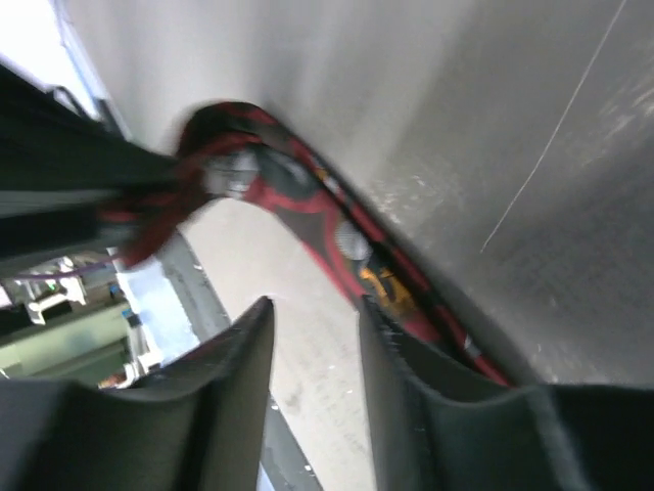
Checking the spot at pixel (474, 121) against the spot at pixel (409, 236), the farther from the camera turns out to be the spot at pixel (409, 236).
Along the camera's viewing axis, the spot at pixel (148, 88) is 343 millimetres out.
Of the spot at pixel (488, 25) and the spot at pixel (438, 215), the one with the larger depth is the spot at pixel (438, 215).
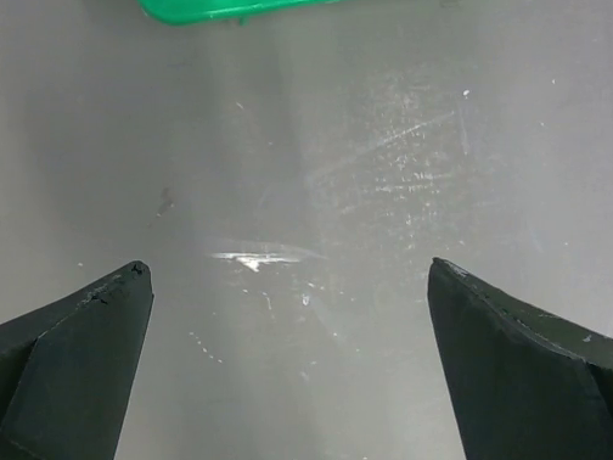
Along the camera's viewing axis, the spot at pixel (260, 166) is 286 millimetres out.
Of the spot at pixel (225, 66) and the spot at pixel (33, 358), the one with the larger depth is the spot at pixel (225, 66).
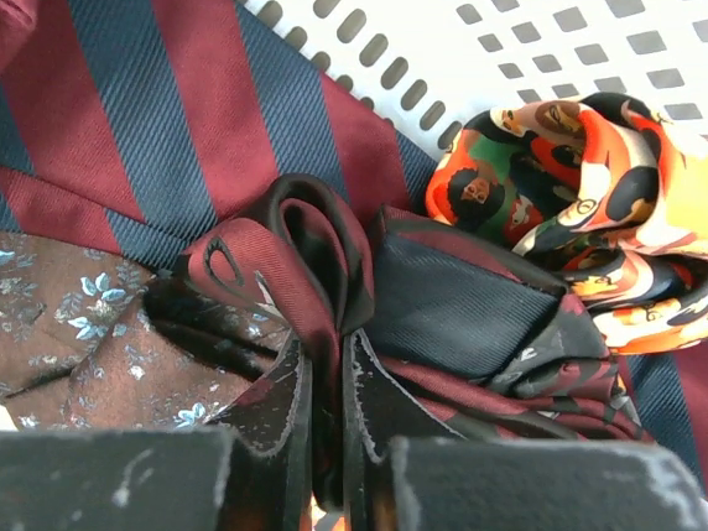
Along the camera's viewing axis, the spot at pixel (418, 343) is 139 millimetres out.
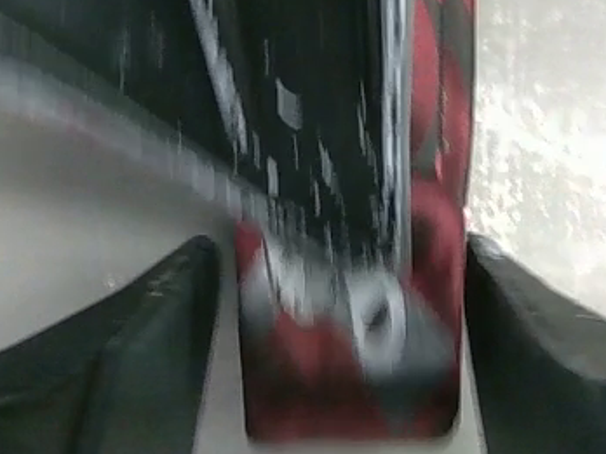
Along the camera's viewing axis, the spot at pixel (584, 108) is 145 millimetres out.
